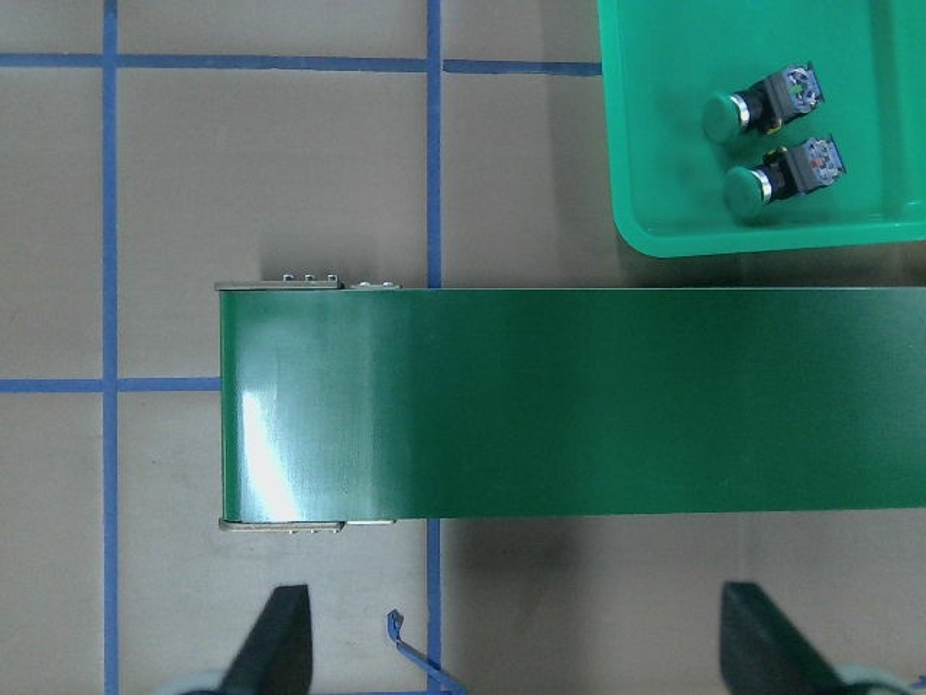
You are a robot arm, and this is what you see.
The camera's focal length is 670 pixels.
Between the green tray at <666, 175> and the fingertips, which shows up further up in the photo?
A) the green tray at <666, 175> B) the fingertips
A

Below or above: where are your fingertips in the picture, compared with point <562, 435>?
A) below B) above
A

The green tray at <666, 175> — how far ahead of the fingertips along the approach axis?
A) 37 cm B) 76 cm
A

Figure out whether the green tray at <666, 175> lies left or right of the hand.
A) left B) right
B

